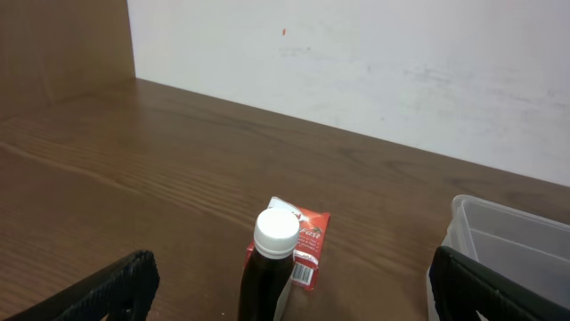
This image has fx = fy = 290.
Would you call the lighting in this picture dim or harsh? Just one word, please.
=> Dim
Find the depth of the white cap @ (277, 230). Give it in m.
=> 0.188
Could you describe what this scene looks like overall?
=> A dark bottle with a white cap stands on a brown wood-grain surface, with a red and white package behind it. A pale plastic bin sits at the right, and a white panel rises along the back. Dark gripper fingers reach in from the lower left and right corners.
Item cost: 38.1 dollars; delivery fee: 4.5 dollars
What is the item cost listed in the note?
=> The item cost is listed as 38.1 dollars.
